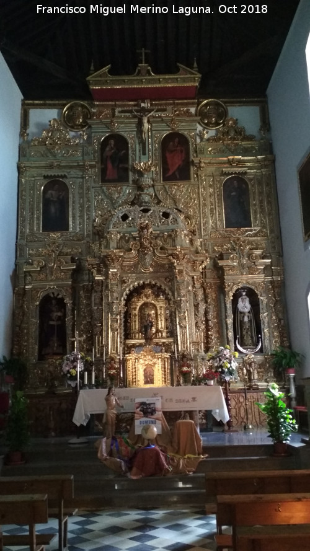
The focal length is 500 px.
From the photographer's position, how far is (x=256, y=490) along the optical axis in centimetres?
554

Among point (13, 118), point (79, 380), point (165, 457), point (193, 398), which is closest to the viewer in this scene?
point (165, 457)

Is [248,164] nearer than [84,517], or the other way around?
[84,517]

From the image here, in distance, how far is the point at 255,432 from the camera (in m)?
11.9

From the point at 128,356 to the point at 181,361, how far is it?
1.50m

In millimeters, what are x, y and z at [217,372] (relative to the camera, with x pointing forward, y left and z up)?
(12273, -1551, -2399)

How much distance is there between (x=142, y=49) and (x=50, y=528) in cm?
1329

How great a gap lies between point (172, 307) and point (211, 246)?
239 cm

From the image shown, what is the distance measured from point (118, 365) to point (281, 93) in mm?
9281

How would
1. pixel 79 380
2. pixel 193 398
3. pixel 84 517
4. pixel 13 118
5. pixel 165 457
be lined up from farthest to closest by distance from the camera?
pixel 13 118, pixel 79 380, pixel 193 398, pixel 165 457, pixel 84 517

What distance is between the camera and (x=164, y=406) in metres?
10.7

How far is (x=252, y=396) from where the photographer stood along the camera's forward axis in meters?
13.6

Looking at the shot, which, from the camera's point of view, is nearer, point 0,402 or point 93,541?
point 93,541

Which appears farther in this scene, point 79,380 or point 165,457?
point 79,380

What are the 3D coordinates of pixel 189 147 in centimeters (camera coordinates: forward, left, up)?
(1606, -111, 412)

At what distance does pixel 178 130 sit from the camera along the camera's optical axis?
16172mm

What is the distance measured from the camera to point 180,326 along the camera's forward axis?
547 inches

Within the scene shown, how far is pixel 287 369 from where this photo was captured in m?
13.2

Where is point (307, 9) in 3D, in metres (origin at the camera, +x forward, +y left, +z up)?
(12.50, -3.82, 6.68)

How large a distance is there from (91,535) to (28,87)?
13.9m

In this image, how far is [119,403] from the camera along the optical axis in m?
10.9

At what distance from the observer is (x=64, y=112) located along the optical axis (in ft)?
53.8

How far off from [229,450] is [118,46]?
12132 millimetres
